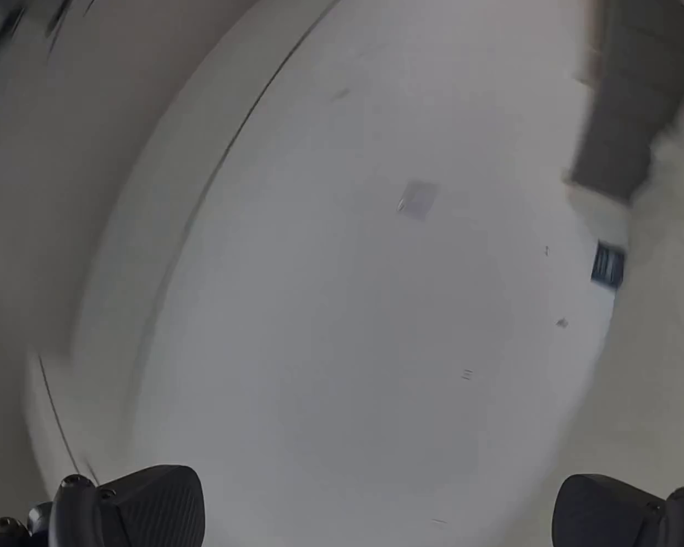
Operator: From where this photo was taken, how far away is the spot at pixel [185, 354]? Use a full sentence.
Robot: The spot at pixel [185, 354] has a depth from the camera of 73.5 in.
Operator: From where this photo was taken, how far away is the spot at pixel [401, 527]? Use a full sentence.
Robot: The spot at pixel [401, 527] has a depth from the camera of 39.9 in.
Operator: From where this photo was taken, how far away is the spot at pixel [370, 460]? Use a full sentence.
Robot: The spot at pixel [370, 460] has a depth from the camera of 46.2 in.
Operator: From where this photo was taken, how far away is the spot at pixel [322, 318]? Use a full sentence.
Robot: The spot at pixel [322, 318] has a depth from the camera of 58.4 in.
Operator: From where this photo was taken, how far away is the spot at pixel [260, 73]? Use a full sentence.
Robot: The spot at pixel [260, 73] has a depth from the camera of 98.7 in.
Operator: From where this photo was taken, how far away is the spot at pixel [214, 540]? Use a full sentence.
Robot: The spot at pixel [214, 540] has a depth from the camera of 55.2 in.
